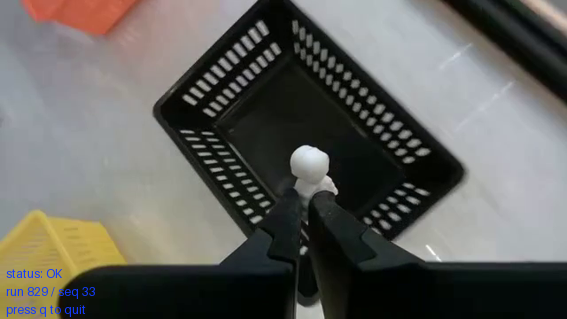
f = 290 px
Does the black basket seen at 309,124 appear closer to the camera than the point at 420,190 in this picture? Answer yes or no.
no
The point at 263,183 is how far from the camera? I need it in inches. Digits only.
8.5
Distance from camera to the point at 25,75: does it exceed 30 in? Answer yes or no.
no
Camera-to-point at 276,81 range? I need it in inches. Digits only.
8.8
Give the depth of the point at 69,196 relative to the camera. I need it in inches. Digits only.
10.3
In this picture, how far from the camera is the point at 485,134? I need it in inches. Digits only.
7.5
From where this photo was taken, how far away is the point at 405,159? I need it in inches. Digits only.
7.4
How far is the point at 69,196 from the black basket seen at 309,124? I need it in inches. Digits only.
9.0
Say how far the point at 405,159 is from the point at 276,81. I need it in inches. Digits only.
4.3
